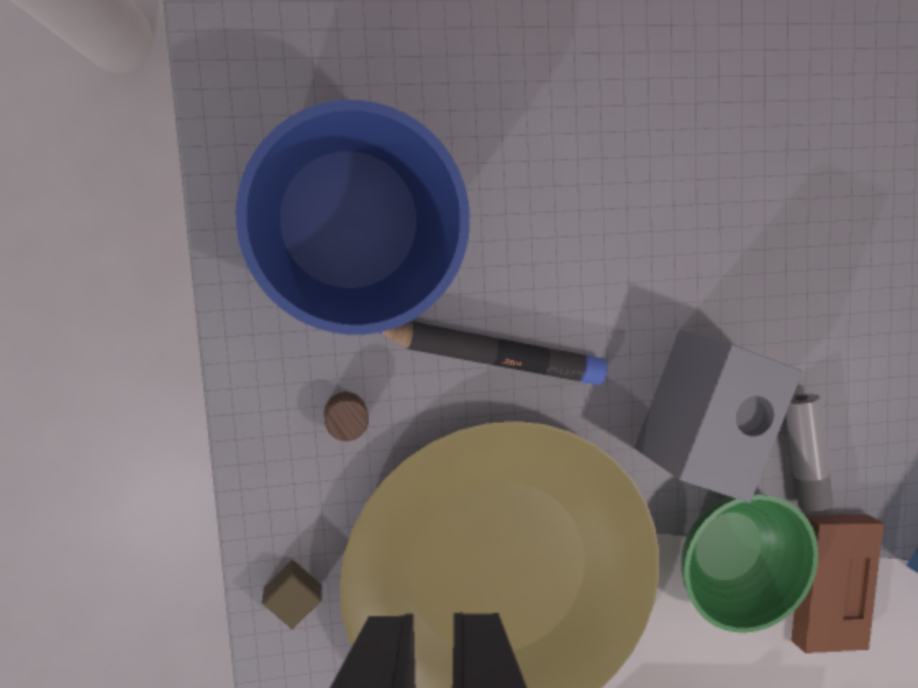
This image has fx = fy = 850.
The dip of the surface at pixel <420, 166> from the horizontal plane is 79 degrees.
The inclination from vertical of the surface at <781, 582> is 28 degrees.
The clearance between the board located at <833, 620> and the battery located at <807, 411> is 1 cm.
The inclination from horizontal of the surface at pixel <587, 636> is 26 degrees.
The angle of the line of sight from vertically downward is 13 degrees.
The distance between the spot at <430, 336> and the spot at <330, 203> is 9 cm.
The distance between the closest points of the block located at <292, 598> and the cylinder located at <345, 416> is 8 cm.
